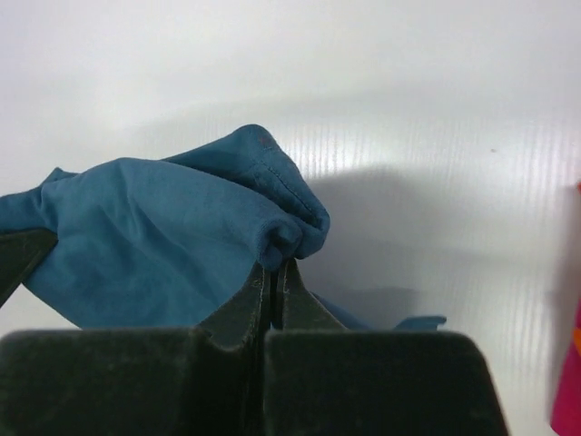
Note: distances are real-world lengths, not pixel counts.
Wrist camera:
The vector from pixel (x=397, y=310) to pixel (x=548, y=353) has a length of 10.2 centimeters.
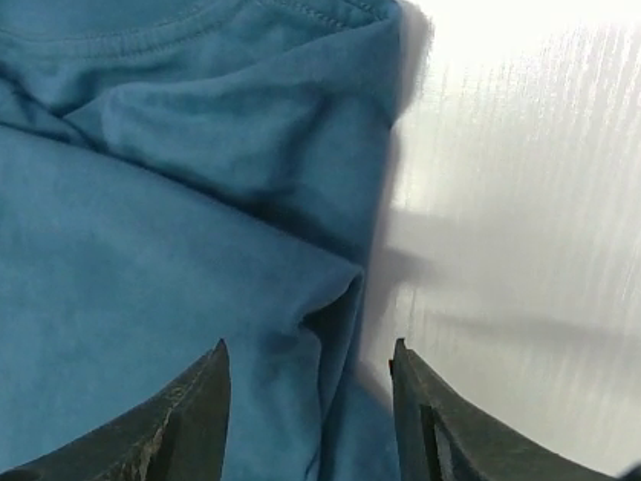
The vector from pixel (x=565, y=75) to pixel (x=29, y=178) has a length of 16.9 centimeters.
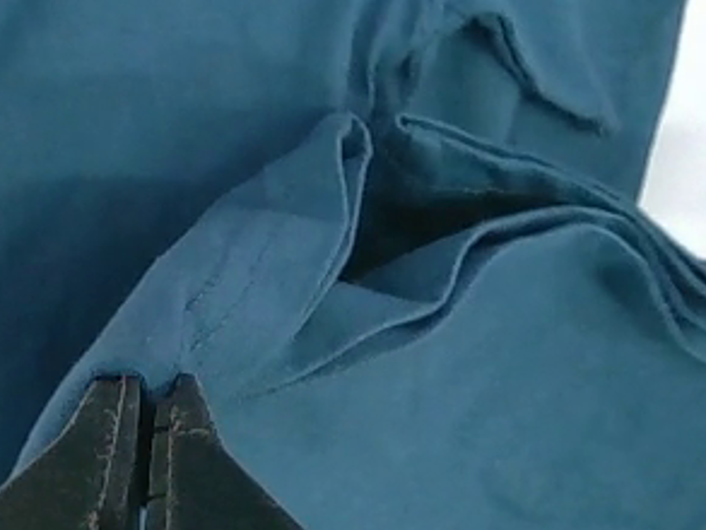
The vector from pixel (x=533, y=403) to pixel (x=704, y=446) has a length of 5.4 centimeters.
